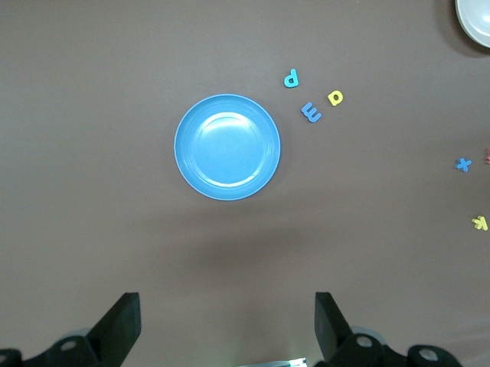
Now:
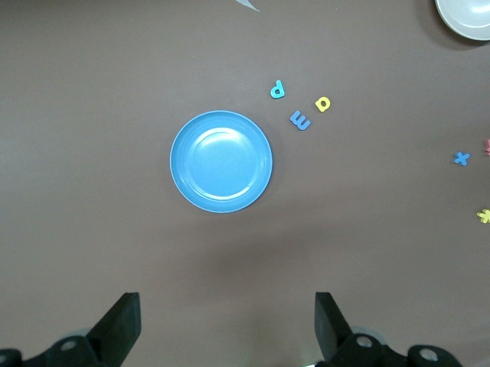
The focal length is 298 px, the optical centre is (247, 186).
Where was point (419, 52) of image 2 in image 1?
[434, 55]
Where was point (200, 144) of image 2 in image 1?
[207, 127]
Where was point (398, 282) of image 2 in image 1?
[391, 281]
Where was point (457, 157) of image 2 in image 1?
[459, 162]
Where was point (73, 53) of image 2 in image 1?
[78, 18]
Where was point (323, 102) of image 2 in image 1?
[336, 96]
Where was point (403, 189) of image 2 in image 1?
[405, 190]
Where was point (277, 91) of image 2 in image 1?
[291, 80]
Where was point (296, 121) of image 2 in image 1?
[307, 112]
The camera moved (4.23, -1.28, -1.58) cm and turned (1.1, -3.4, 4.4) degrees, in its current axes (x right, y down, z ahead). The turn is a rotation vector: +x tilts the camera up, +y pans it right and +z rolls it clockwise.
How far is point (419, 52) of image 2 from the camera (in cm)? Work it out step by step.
Same point in image 1: (434, 55)
Lens distortion: small
Without the rotation = (434, 55) rotated by (-1.1, 3.4, -4.4) degrees = (447, 42)
Parallax in x = 447 - 419 = 28 px
Pixels from centre = 447 - 247 = 200 px
Depth = (focal length · move right - pixels from centre · move ahead) / parallax = (298 · 4.23 - 200 · (-1.58)) / 28 = (1260.54 - (-316)) / 28 = 1576.54 / 28 = 56.3 cm
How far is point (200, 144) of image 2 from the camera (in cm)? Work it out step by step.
Same point in image 1: (207, 127)
Lens distortion: small
Without the rotation = (207, 127) rotated by (-1.1, 3.4, -4.4) degrees = (221, 136)
Parallax in x = 221 - 200 = 21 px
Pixels from centre = 221 - 247 = -26 px
Depth = (focal length · move right - pixels from centre · move ahead) / parallax = (298 · 4.23 - (-26) · (-1.58)) / 21 = (1260.54 - 41.08) / 21 = 1219.46 / 21 = 58.1 cm
